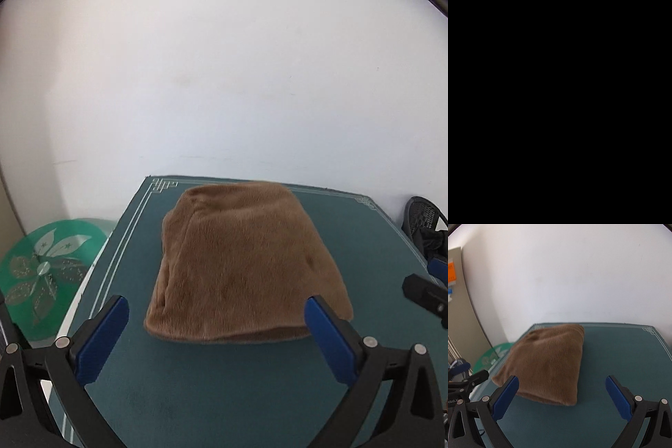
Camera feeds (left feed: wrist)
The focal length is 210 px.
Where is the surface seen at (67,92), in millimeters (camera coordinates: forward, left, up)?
(354, 397, 348)

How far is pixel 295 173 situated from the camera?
1.944ft

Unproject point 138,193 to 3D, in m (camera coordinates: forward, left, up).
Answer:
(0.524, 0.224, 0.081)

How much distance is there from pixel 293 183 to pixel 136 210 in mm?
448

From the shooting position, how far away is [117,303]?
0.299 feet

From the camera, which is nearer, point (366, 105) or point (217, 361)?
point (217, 361)

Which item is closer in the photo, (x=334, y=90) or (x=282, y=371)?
(x=282, y=371)

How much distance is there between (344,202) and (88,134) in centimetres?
78.6

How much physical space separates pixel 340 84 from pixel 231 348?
2.190ft

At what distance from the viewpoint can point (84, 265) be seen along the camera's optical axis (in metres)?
0.503

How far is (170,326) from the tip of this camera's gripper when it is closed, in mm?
121

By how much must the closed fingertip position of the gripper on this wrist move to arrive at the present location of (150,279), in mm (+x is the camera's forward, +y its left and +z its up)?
(186, 113, -47)

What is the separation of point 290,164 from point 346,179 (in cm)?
22.4

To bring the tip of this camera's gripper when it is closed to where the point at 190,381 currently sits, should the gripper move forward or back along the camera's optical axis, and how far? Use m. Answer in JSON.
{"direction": "forward", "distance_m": 0.063}

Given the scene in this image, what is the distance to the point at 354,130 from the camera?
51.8 centimetres

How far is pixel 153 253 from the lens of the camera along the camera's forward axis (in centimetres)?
36.5

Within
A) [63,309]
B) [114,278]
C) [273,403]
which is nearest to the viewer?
[273,403]

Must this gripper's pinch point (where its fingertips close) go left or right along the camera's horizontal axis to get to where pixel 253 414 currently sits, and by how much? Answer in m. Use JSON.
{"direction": "right", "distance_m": 0.039}

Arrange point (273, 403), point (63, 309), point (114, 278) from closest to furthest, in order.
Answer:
point (273, 403) < point (114, 278) < point (63, 309)

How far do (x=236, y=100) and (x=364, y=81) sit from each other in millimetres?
411

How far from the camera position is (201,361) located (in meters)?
0.216

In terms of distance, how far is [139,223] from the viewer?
430mm

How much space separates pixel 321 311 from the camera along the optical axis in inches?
3.55

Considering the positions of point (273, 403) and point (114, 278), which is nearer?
point (273, 403)

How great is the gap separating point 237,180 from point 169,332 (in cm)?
46.1

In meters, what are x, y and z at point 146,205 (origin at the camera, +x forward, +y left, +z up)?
(0.485, 0.187, 0.046)

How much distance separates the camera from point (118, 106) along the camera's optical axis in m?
0.419
